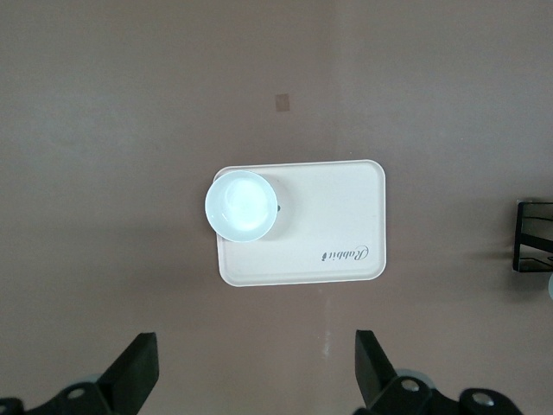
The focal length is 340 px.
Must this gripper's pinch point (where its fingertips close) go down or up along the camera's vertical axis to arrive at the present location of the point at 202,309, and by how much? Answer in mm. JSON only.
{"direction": "down", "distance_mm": 123}

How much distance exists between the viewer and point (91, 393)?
4.07 inches

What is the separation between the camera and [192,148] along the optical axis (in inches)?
23.35

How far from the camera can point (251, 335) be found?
640mm

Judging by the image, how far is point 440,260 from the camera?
62.2 cm

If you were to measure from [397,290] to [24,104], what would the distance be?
752mm

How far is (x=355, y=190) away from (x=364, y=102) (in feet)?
0.507

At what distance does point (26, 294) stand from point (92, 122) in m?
0.350

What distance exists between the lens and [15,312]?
633mm

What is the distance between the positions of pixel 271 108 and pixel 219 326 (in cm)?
41.5

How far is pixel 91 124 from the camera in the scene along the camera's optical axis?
587 mm

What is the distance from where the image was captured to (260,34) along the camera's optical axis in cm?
56.7

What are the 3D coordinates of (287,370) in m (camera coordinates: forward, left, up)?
(0.650, -0.016, -0.310)

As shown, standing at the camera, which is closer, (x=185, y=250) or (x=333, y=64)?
(x=333, y=64)

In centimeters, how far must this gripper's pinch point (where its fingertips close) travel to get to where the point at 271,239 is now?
45.0

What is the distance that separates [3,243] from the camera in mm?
615

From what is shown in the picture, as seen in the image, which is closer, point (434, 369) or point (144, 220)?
point (144, 220)

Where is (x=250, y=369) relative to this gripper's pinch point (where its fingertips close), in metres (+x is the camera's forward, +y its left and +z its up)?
(0.485, 0.046, -0.246)

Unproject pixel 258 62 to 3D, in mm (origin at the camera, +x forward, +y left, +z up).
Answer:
(574, 35, 255)

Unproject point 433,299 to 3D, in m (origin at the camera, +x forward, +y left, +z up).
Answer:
(0.632, -0.292, -0.167)

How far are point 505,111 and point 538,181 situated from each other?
14.4 centimetres

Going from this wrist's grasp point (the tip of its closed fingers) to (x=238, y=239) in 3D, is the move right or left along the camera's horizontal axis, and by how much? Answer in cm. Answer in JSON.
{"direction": "left", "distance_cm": 5.8}

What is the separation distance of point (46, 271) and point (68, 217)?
11.4 cm

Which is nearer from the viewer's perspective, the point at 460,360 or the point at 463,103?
the point at 463,103

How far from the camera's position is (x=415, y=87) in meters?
0.580
